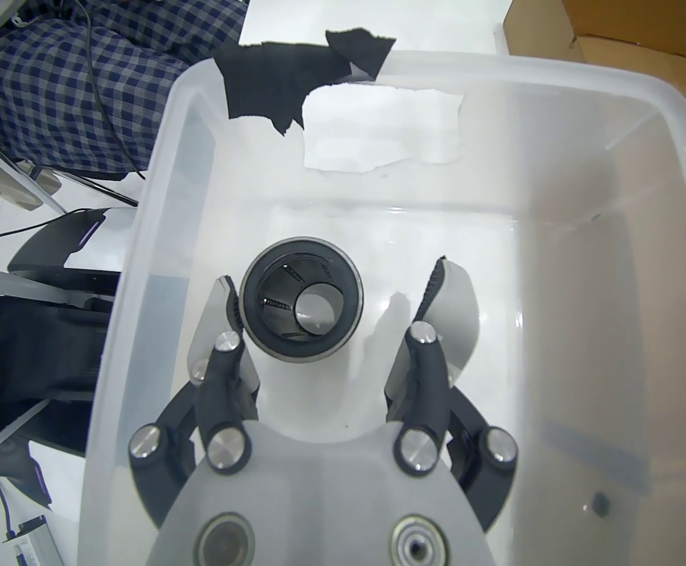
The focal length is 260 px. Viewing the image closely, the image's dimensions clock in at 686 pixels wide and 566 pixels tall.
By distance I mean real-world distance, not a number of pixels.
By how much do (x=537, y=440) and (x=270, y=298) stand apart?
0.165 m

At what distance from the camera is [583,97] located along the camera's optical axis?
0.086 metres

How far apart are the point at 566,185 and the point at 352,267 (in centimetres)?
12.7

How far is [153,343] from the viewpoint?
8.9cm

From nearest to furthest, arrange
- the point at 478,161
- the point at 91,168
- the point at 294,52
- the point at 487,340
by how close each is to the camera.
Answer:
the point at 294,52 < the point at 478,161 < the point at 487,340 < the point at 91,168

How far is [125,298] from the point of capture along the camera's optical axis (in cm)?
8.0

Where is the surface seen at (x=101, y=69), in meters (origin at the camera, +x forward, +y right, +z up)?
(0.288, -0.286, 0.251)

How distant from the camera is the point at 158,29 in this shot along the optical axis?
0.326 m

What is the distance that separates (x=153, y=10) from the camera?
31.4 centimetres

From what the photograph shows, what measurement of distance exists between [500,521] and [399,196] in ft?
0.683

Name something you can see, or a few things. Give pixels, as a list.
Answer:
- hollow bore (301,305)
- clear plastic bin (579,258)

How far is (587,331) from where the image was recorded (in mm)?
110

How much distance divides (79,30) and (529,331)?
1.920 feet

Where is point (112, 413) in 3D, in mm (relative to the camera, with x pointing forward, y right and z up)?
(74, -67, -43)

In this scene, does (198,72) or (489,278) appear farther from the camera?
(489,278)

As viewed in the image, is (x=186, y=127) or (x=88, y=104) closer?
(x=186, y=127)

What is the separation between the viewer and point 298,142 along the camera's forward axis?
0.421 ft

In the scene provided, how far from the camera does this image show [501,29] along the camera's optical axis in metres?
0.204
